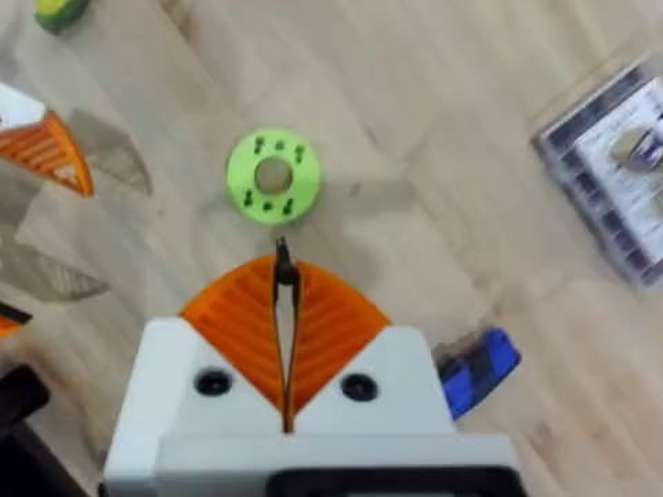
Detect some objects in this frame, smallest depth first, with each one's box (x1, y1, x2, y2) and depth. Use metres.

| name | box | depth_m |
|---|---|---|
| green and yellow object | [227, 128, 320, 226] | 0.495 |
| blue and black tool | [438, 327, 521, 420] | 0.504 |

